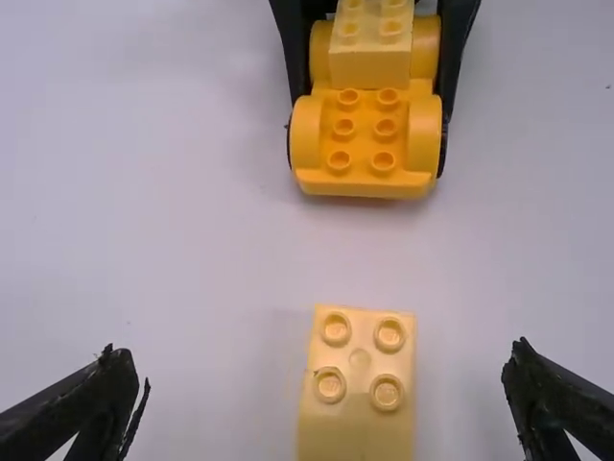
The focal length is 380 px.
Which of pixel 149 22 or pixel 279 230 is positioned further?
pixel 149 22

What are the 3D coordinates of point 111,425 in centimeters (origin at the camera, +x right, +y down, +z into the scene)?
(-4.6, 4.4, 8.4)

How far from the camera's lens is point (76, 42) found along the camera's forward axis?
0.241m

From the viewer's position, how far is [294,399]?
127 millimetres

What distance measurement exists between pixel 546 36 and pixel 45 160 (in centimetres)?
26.9

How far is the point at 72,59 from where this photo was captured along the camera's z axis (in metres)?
0.233

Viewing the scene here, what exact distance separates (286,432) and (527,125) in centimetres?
16.2

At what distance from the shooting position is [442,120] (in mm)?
142

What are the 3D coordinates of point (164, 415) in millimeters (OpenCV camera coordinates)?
(-52, 63, 129)

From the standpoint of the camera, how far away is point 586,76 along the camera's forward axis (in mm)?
177

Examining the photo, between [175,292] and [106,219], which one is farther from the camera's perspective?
[106,219]

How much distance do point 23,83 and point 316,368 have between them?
251 mm

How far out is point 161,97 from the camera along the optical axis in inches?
8.11

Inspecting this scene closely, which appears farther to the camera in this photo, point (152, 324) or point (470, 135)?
point (470, 135)

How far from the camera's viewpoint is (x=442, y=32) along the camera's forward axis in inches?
5.77

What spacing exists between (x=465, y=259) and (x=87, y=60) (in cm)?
24.7

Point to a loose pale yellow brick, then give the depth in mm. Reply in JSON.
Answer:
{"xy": [357, 404], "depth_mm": 105}

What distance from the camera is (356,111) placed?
152 millimetres
